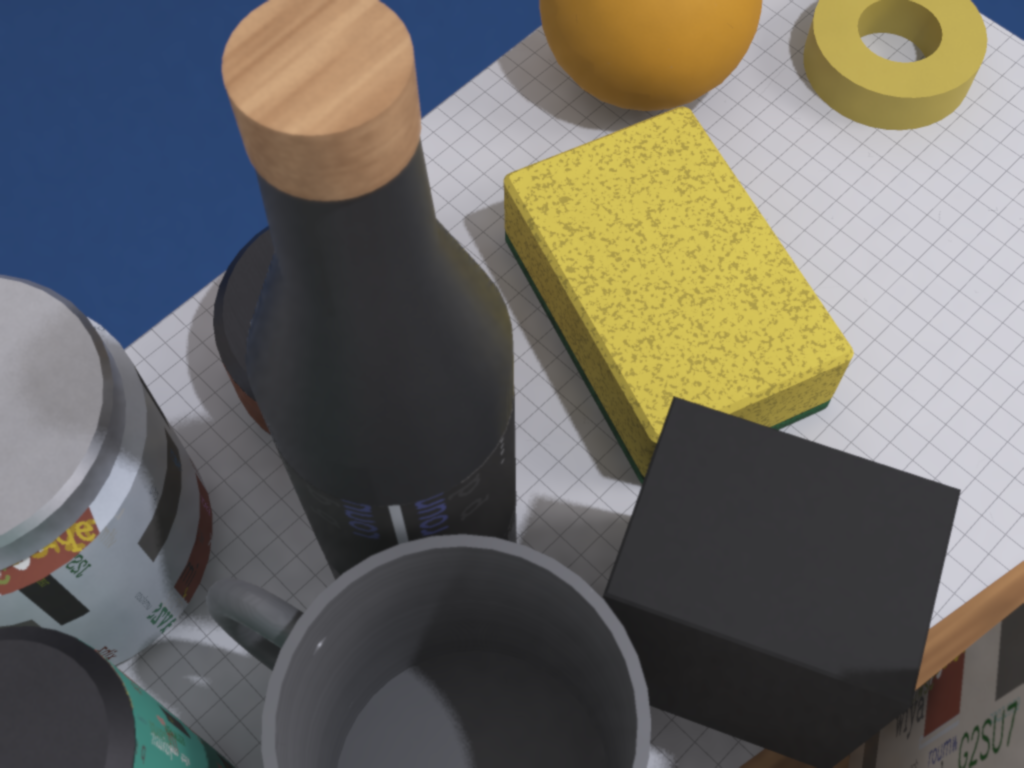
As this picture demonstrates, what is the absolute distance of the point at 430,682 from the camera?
0.376 metres

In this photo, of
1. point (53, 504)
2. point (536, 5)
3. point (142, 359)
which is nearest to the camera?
point (53, 504)

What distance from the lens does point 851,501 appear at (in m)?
0.309

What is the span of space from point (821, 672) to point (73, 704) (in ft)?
0.544

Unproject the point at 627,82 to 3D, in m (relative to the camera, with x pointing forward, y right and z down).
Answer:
(0.438, 0.041, -0.107)

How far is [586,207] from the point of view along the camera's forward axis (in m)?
0.413

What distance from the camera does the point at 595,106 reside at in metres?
0.481

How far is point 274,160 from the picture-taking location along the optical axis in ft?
0.642

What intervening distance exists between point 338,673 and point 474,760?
0.062m

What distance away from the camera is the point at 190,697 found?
0.379 m

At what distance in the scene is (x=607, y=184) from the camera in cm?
41.7

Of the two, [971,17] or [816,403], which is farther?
[971,17]

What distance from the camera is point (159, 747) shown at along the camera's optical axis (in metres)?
0.264

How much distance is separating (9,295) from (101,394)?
0.041 m

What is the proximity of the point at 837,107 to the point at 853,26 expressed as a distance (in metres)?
0.031

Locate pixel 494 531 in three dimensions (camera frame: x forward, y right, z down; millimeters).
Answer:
(335, -5, 40)

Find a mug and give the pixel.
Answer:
(444,664)

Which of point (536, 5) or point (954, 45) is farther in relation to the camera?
point (536, 5)
